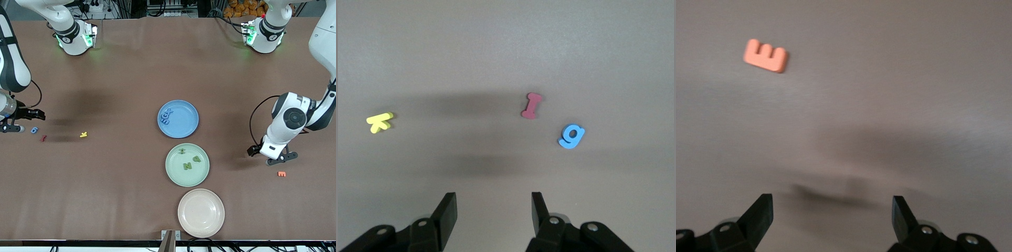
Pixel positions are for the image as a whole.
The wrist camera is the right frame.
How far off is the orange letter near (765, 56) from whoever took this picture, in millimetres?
Looks like 169 millimetres.

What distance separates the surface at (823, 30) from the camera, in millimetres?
173 millimetres.

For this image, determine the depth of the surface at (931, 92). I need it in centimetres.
About 17.3 centimetres.

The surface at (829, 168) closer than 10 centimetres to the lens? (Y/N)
N.

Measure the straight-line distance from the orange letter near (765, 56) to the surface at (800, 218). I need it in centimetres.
Straight line: 14.4 centimetres.

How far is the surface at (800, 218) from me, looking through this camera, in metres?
The depth is 0.183 metres.

